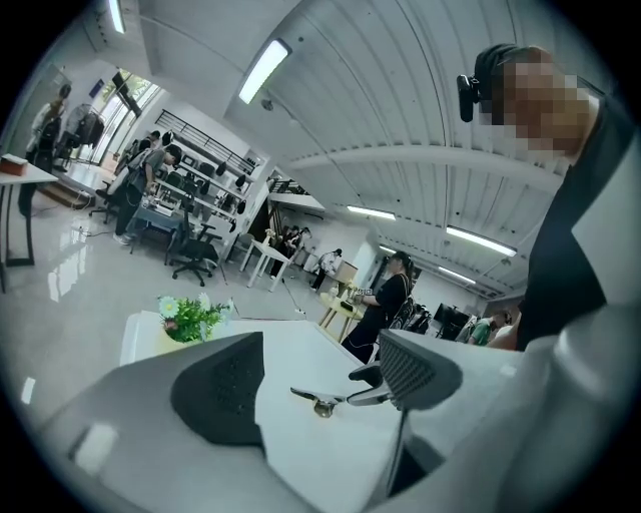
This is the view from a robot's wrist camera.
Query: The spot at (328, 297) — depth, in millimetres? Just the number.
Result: 1772
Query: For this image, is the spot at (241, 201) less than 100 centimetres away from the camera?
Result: No
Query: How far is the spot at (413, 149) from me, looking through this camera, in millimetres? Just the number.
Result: 1432
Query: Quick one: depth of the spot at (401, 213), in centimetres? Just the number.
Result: 327.0
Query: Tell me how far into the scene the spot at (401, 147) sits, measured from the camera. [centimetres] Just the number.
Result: 153.1
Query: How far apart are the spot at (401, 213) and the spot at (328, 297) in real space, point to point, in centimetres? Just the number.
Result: 277.2
